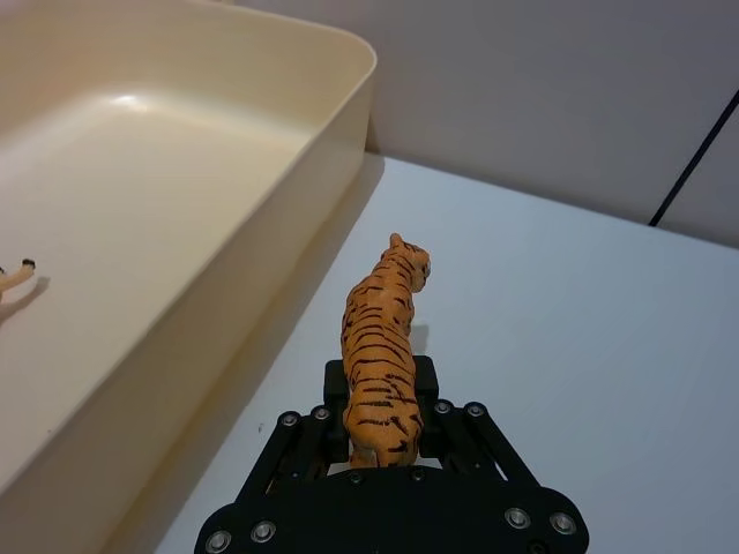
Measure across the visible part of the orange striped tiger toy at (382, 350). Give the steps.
Physical size ≈ 2.5 cm
Endpoints: (341, 349), (413, 352)
Size in pixels = √((413 − 341)² + (352 − 349)²) = 72 px
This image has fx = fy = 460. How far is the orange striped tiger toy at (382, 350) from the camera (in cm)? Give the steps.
Depth = focal length × physical size / size in pixels = 460 × 2.5 / 72 = 16.0 cm
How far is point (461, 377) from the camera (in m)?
0.222
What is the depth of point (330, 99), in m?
0.315
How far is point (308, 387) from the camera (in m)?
0.214
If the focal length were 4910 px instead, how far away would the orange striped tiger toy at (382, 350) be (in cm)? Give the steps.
Depth = focal length × physical size / size in pixels = 4910 × 2.5 / 72 = 170.5 cm
